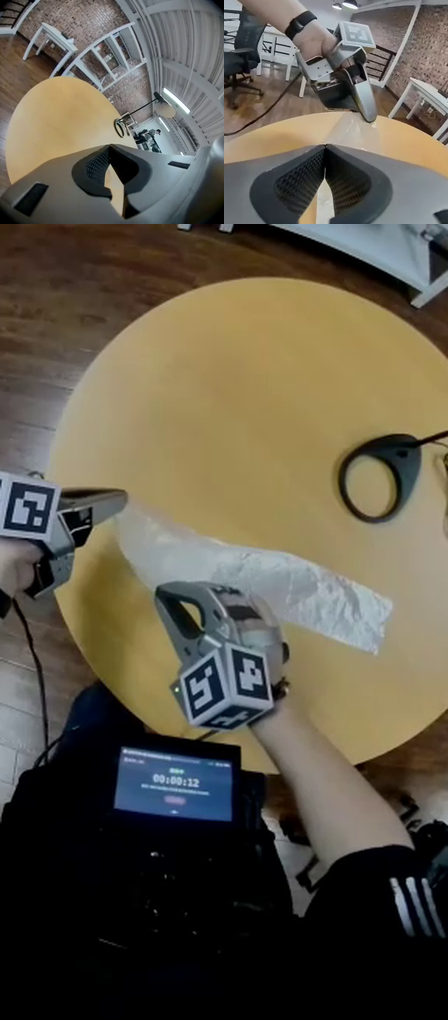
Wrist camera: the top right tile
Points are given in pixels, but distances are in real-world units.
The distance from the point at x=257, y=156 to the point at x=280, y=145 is 53 mm.
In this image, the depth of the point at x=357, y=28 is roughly 181 mm.
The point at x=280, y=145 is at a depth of 240 mm.
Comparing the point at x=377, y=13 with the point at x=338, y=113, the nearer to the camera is the point at x=338, y=113.
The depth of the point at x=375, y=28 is 3437 mm.
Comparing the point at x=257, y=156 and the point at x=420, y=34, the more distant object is the point at x=420, y=34.
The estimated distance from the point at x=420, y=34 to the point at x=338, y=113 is 2958 mm.
